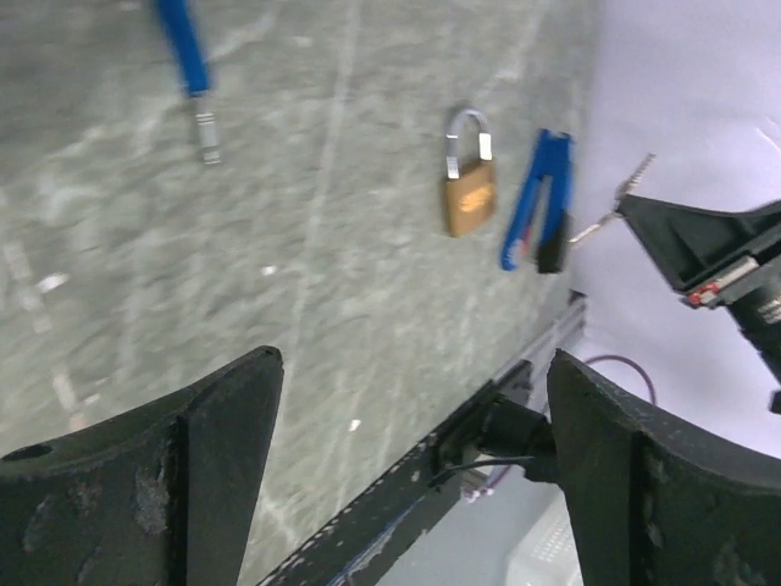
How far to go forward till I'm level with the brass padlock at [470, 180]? roughly 0.271 m
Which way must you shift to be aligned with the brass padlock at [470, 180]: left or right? right
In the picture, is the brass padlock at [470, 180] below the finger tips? no
